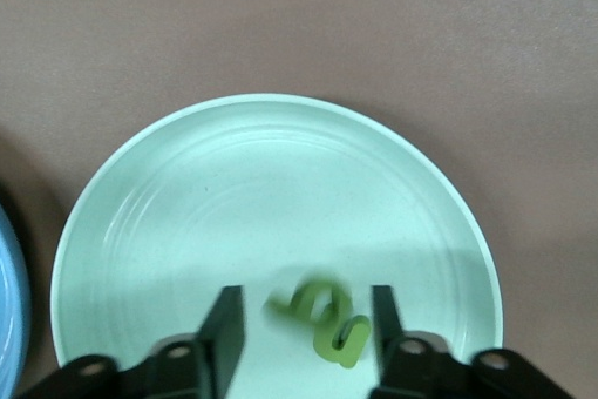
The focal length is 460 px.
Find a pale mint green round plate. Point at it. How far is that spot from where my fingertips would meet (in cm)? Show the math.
Where the fingertips would meet: at (306, 306), depth ≈ 16.4 cm
Pale mint green round plate: at (255, 191), depth ≈ 21.5 cm
Forward = object depth - fingertip depth = 21.5 - 16.4 = 5.1 cm
Right of the fingertips ≈ -2.8 cm
Down from the fingertips ≈ -3.6 cm
Total distance = √(forward² + right² + down²) = √(5.1² + (-2.8)² + (-3.6)²) = 6.8 cm
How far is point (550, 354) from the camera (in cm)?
21.7
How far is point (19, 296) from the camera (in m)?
0.210
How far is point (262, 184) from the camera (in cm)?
21.4
